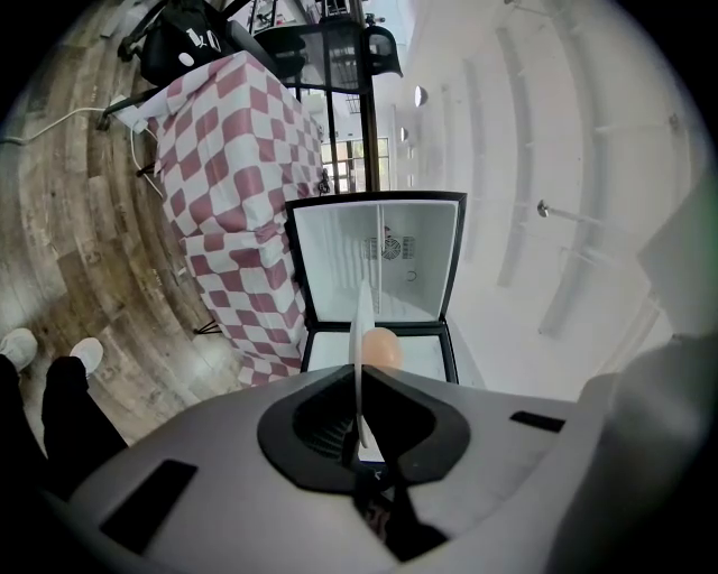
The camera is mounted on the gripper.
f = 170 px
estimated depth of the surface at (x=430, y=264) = 21.9 inches
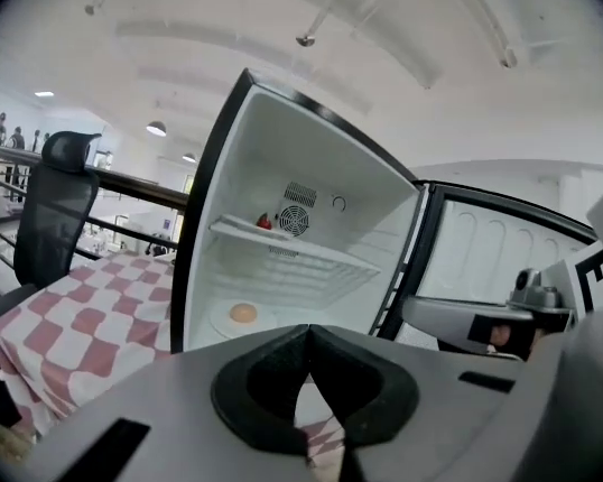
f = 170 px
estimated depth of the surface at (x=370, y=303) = 14.3 inches
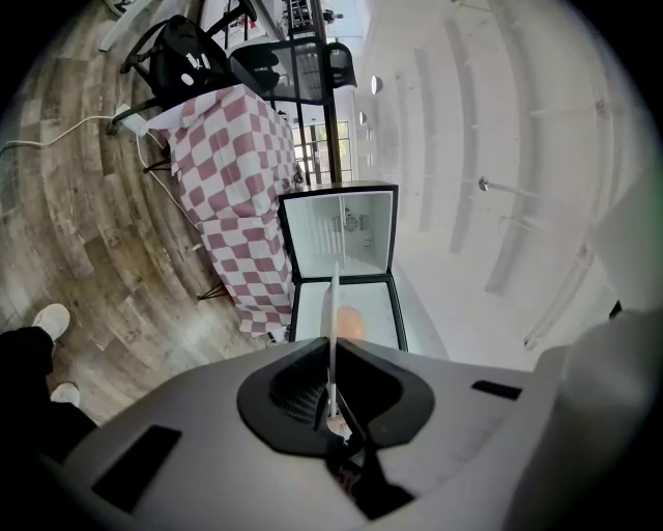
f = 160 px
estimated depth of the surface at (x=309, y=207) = 30.3 inches
